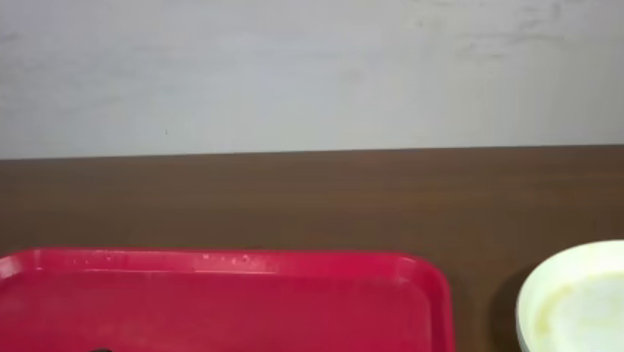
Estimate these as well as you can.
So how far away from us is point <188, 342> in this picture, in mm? approx. 344 mm
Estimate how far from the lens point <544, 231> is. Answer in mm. approx. 416 mm
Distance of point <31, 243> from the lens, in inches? approx. 19.8 in
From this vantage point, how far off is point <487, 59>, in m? approx. 0.554 m
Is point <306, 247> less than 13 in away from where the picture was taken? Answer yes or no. no
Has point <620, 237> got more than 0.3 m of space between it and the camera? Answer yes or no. yes
